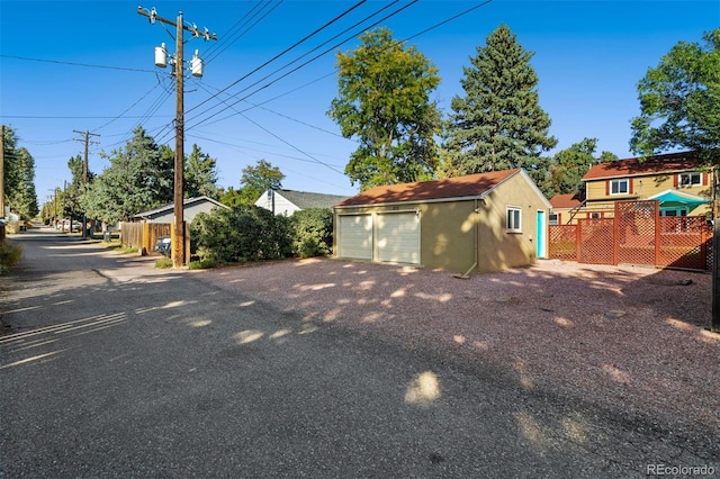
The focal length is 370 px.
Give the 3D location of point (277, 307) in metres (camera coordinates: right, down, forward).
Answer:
(-1.66, 1.36, 7.41)

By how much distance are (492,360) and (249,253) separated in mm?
12702

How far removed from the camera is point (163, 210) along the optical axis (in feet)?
87.9

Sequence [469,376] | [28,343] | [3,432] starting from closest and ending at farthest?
1. [3,432]
2. [469,376]
3. [28,343]

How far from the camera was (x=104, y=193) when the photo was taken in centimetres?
2841

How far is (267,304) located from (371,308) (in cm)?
225

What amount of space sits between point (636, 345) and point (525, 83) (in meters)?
32.1

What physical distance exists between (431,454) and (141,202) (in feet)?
105

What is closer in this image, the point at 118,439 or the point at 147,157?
the point at 118,439

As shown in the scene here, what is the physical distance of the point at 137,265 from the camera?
49.8 ft

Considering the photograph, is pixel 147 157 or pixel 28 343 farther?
pixel 147 157

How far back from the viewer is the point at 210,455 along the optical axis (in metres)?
2.52

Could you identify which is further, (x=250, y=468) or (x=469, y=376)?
(x=469, y=376)

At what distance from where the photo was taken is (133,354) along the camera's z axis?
15.0ft

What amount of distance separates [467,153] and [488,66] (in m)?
7.56

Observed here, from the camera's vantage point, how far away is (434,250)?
1296cm

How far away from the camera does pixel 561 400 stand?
11.0 ft

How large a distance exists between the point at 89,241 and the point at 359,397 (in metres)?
40.9

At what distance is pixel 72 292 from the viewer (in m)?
8.79

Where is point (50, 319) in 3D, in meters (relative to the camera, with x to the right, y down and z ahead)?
(-5.25, 1.36, 6.27)

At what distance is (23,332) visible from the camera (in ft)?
18.1

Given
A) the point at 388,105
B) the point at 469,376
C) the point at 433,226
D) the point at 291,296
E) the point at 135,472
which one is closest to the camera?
the point at 135,472

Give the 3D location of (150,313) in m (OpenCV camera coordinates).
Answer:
(-3.88, 1.36, 6.85)
